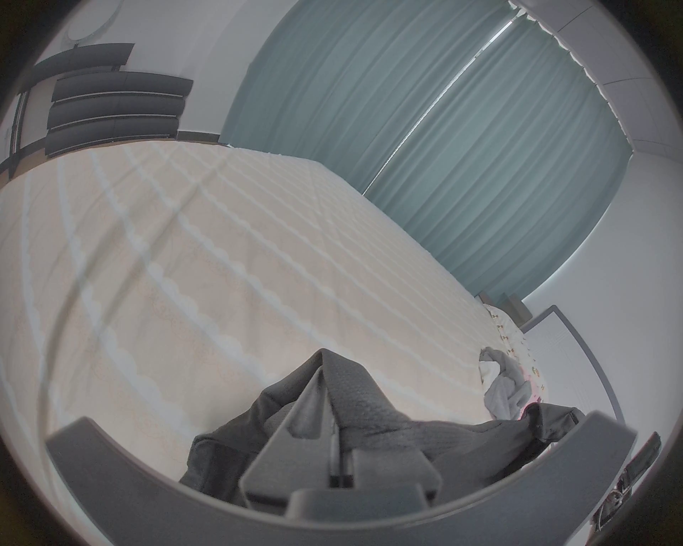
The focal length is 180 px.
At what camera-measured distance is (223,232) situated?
0.756 ft

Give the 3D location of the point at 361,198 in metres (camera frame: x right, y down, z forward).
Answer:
(0.112, -0.401, 0.949)

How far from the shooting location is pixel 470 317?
27.00 inches

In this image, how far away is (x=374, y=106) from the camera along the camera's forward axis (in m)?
1.05

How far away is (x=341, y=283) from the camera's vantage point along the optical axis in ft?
1.02

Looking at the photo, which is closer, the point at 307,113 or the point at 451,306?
the point at 451,306

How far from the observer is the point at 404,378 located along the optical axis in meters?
0.24

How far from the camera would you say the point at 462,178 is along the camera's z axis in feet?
3.54

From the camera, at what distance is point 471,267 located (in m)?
1.34

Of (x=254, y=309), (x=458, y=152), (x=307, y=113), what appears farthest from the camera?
(x=307, y=113)

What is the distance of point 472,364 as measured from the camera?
1.303ft

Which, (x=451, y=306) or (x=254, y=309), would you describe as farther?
(x=451, y=306)

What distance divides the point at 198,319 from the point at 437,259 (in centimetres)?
157.5

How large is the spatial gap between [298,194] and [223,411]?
1.615 ft

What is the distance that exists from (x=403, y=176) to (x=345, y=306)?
1.28m

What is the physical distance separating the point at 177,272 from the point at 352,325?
22.7 centimetres

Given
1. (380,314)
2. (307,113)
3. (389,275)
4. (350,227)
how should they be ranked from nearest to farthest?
(380,314) < (389,275) < (350,227) < (307,113)

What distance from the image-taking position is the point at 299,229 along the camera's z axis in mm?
353

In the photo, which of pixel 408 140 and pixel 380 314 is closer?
pixel 380 314

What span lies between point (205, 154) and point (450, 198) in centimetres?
142.8

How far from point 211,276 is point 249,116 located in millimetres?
2055

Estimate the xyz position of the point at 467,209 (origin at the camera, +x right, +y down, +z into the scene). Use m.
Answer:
(0.940, -0.472, 1.159)

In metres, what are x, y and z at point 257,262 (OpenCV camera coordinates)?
(-0.111, -0.014, 0.232)
